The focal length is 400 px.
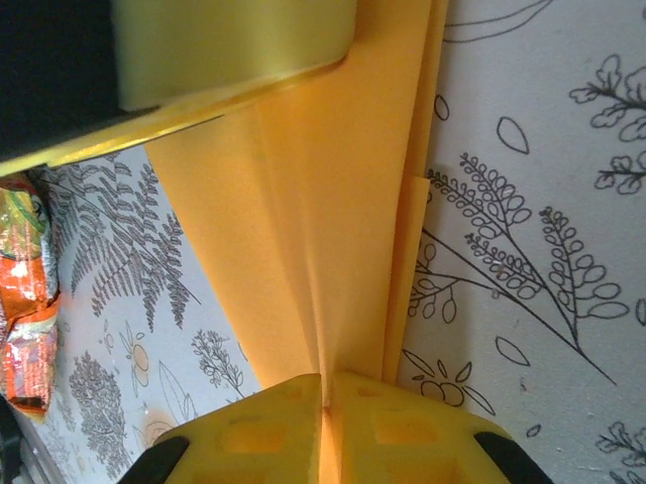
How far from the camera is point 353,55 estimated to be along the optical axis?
7.2cm

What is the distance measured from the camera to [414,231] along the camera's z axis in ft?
0.247

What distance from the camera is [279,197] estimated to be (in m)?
0.090

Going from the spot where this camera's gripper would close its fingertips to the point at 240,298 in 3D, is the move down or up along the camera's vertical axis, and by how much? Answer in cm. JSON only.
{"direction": "up", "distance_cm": 2.0}

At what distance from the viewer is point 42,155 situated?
0.047 meters

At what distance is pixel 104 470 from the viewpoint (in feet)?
0.635

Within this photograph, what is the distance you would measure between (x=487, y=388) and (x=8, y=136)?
0.081m

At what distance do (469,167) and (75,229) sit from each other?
0.167 metres

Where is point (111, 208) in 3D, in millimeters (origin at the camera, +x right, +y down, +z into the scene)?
(-80, -13, 146)

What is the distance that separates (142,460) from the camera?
0.189ft

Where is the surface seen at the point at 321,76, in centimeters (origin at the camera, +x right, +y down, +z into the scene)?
(-0.1, -3.1, 7.5)

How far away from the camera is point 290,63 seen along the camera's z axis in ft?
0.187

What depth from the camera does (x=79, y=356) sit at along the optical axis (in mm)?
189

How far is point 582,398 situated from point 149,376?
0.463ft

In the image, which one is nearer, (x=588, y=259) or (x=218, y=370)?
(x=588, y=259)

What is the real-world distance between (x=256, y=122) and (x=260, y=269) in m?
0.035

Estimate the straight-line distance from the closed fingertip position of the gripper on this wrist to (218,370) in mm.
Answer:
45

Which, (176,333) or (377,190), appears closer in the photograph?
(377,190)

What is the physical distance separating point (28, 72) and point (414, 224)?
0.198 ft

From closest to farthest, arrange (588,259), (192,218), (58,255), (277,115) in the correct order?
(588,259) → (277,115) → (192,218) → (58,255)

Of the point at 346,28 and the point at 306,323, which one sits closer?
the point at 346,28

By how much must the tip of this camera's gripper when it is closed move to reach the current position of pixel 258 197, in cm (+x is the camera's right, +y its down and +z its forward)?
(-1.7, -4.6, 0.2)

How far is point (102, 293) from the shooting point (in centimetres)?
16.3

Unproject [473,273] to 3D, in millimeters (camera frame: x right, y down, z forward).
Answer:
(27, 6, 71)

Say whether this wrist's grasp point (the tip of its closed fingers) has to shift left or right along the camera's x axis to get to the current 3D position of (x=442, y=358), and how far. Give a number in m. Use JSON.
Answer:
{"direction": "right", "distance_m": 0.022}

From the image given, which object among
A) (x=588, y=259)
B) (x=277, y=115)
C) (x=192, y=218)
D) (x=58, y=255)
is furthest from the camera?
(x=58, y=255)

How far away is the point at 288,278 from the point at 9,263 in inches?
5.25
